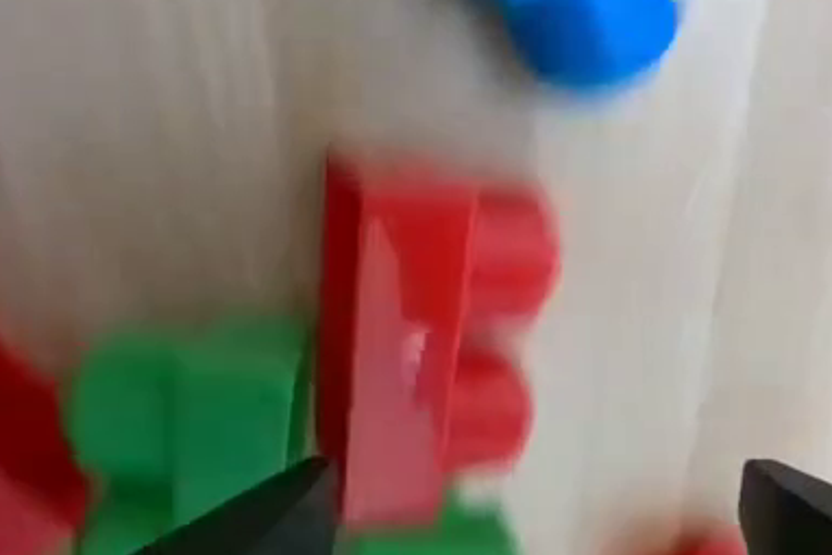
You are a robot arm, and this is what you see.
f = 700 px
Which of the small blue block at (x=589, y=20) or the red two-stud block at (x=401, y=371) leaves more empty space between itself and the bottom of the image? The small blue block
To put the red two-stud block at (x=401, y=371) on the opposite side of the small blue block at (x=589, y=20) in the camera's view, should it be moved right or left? Right
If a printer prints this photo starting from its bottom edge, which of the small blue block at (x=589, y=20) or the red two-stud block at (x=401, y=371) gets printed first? The red two-stud block
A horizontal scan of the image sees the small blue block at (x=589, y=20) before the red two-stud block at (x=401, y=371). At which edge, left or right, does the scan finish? Left
